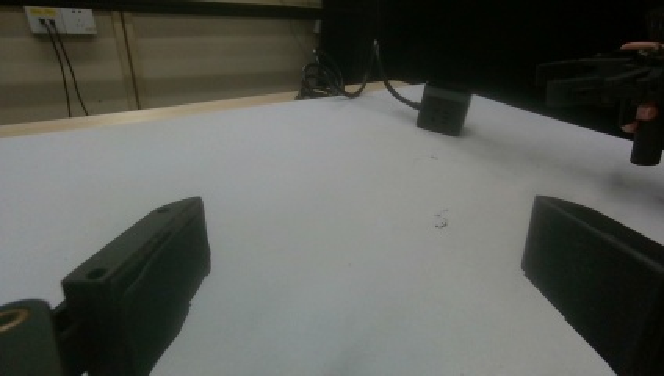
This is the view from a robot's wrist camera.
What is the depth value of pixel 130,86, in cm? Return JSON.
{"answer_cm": 131.8}
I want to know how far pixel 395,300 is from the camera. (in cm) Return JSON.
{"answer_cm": 20.3}
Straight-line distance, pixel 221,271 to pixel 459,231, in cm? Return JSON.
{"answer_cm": 18.1}
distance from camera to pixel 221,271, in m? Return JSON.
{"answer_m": 0.205}
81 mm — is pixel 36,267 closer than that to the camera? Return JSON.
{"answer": false}
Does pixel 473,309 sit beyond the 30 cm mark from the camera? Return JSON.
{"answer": false}
